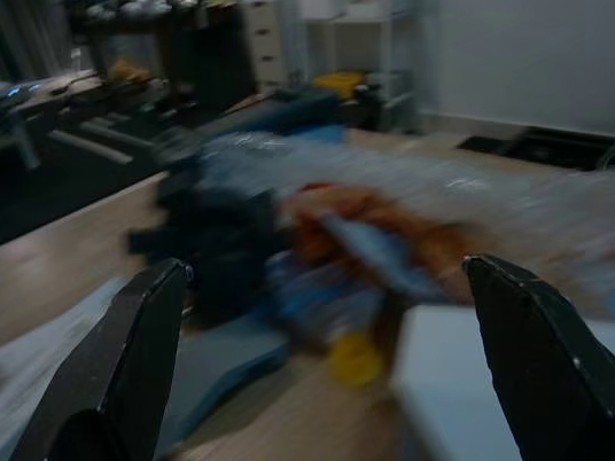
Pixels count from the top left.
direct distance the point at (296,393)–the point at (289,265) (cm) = 8.3
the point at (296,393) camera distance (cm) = 30.3
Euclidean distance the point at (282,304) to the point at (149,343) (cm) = 25.5
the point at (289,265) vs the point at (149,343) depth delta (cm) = 24.3
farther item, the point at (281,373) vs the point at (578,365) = point at (281,373)
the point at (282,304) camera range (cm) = 33.5
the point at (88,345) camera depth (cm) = 7.4
